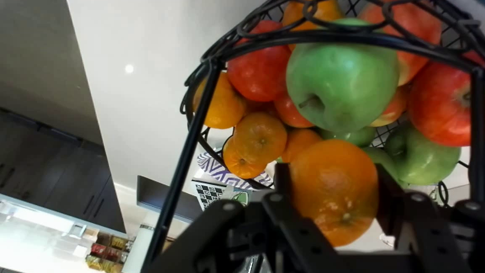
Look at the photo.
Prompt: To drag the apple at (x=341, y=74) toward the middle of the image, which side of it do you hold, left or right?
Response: Left

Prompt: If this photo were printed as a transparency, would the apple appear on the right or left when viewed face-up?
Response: Right

